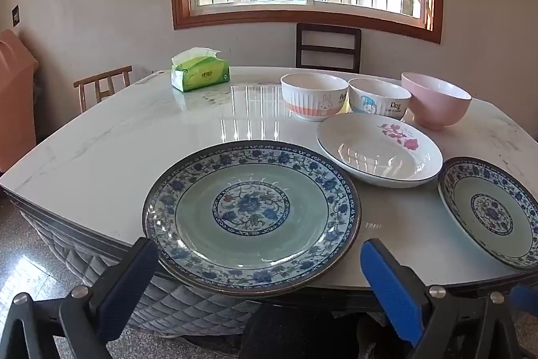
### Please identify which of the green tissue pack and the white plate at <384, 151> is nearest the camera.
The white plate

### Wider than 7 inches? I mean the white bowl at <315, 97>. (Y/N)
N

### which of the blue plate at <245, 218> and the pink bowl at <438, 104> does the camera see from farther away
The pink bowl

